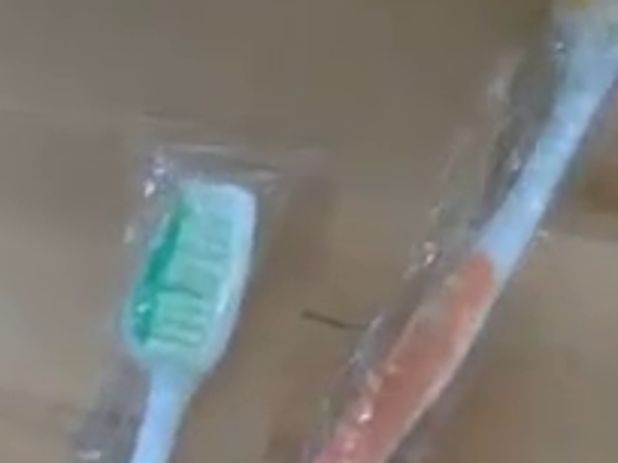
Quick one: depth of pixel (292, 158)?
It's roughly 16.3 centimeters from the lens.
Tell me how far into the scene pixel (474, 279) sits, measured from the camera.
Maybe 15.7 centimeters.
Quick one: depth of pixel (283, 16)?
About 16.7 centimeters.
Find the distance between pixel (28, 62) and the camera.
It's about 16.8 centimeters away.
